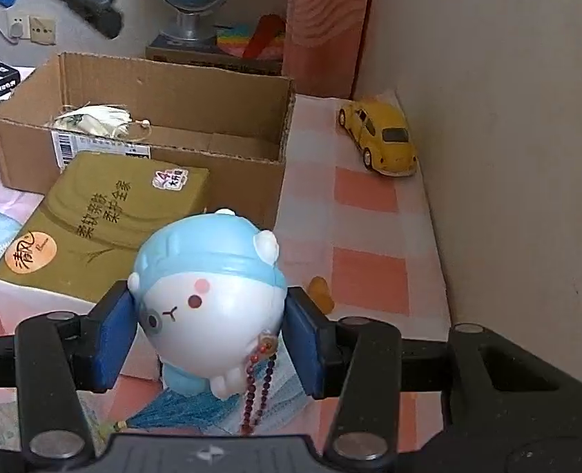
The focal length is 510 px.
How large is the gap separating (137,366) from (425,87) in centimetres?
38.8

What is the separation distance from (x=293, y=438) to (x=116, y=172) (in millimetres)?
283

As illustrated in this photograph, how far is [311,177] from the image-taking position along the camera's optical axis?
0.448m

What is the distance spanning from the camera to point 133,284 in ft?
0.422

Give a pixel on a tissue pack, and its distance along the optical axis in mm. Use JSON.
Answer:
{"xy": [104, 228], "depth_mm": 273}

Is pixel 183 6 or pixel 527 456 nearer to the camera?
pixel 527 456

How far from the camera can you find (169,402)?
0.236m

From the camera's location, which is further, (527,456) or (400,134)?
(400,134)

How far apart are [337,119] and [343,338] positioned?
1.508 feet

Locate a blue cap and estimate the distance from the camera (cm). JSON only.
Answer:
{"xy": [212, 241], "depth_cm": 12.9}

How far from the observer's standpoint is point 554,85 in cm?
24.2

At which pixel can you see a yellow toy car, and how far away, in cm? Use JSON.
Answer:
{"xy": [380, 135], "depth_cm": 45.9}

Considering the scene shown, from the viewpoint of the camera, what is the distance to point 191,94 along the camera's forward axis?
1.477 ft

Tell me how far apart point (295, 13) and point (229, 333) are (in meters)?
0.864

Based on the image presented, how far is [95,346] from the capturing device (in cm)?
9.6

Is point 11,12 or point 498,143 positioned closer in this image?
point 498,143

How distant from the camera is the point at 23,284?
0.235 m

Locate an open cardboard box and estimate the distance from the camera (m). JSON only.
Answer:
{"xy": [159, 90], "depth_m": 0.450}

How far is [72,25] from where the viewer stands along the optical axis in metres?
1.297

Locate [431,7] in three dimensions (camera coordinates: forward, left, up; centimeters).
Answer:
(48.7, -15.4, 23.2)

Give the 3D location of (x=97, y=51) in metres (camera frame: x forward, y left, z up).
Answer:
(1.343, 0.554, 0.532)
